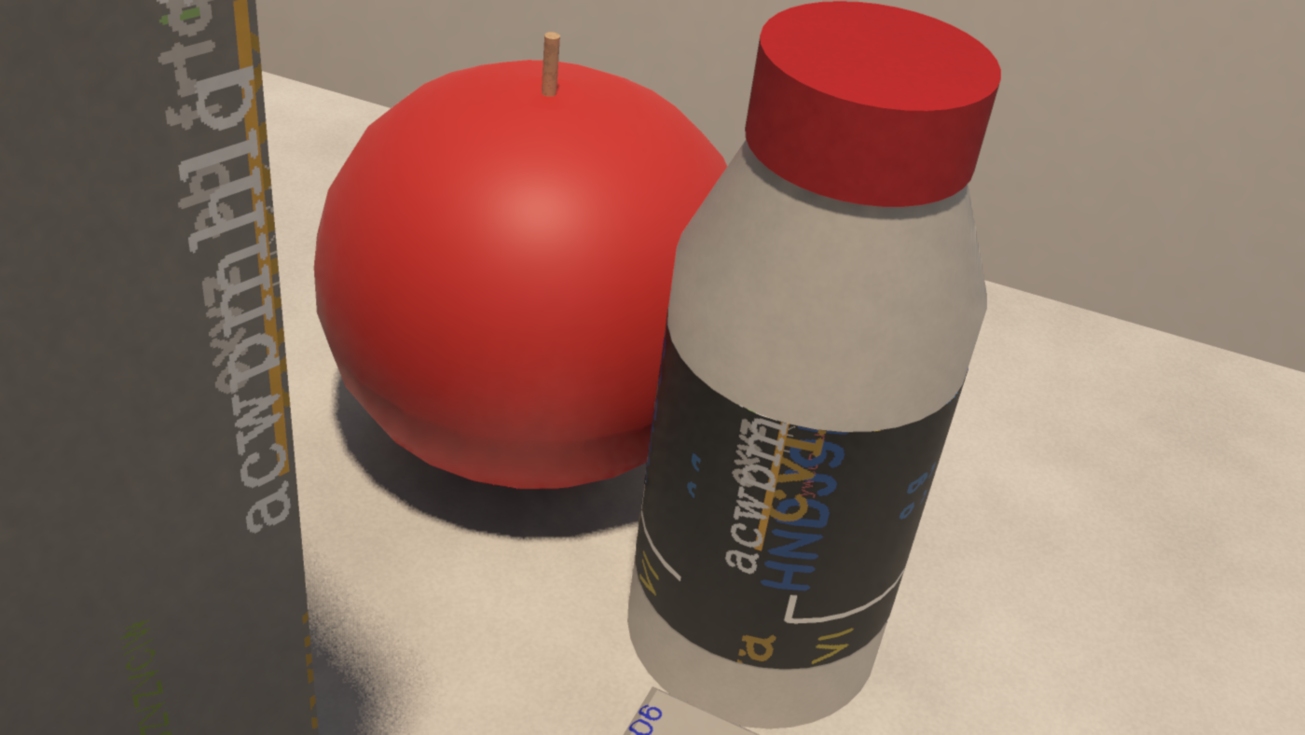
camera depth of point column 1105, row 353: 31 centimetres.
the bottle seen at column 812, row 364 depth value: 17 centimetres.
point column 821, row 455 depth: 18 centimetres.
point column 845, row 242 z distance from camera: 17 centimetres.
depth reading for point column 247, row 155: 10 centimetres.
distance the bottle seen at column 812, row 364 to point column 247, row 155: 9 centimetres.
